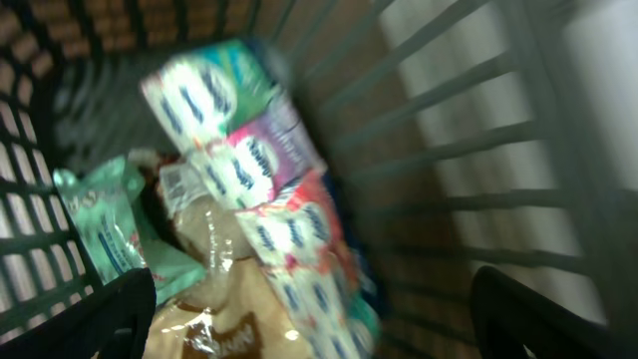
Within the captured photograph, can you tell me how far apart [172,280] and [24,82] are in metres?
0.18

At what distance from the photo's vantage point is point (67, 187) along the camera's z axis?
0.25 metres

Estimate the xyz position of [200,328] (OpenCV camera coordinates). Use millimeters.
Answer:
(-92, 120, 256)

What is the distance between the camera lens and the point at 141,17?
0.827 feet

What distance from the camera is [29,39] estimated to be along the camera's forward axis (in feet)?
0.73

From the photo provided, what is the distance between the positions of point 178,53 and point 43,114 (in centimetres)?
12.3

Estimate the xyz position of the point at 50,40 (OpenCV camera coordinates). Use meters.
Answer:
(-0.195, -0.101, 0.235)

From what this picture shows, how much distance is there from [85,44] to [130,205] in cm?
13.3

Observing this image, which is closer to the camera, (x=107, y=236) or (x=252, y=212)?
(x=252, y=212)

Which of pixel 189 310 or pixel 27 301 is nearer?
pixel 27 301

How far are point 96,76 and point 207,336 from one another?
0.25 m

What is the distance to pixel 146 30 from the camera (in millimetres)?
267

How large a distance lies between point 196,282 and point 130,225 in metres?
0.07

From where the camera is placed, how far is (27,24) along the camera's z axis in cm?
21.3

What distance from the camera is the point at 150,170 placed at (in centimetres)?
28.4

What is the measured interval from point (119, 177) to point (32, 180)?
0.05 meters

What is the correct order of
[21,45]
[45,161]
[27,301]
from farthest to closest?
[45,161] > [21,45] > [27,301]

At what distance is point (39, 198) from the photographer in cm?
21.8

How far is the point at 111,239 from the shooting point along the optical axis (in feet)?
0.81

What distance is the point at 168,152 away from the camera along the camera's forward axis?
303mm

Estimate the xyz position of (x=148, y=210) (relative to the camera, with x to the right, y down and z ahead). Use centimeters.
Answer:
(-14.4, 2.8, 27.7)

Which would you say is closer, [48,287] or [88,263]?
[48,287]

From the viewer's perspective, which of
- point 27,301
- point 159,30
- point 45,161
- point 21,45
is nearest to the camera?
point 27,301
